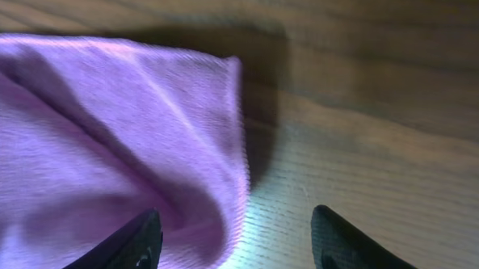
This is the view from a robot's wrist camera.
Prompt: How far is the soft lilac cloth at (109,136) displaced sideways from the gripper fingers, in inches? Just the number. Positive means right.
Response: -3.2

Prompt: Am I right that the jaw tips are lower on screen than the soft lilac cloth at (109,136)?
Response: yes

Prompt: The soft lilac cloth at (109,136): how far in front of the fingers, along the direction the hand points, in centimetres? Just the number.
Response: 8.3

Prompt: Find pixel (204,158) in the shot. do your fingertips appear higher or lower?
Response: lower

